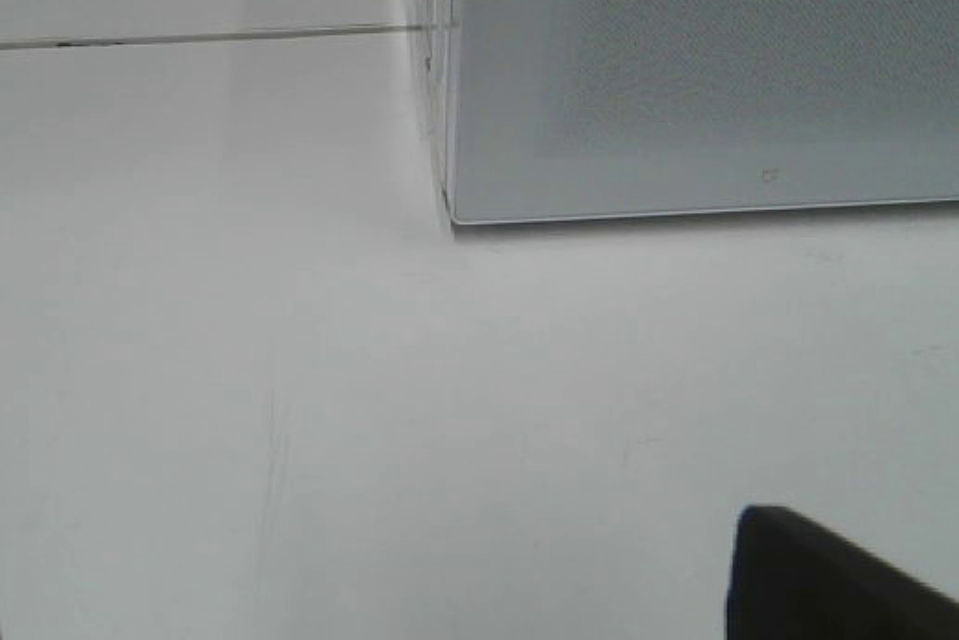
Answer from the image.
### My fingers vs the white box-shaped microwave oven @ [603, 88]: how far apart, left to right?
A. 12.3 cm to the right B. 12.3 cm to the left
A

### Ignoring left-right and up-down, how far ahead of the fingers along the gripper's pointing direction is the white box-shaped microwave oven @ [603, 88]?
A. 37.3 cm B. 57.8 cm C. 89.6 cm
A

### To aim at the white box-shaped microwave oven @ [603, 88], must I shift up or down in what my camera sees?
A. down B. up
B

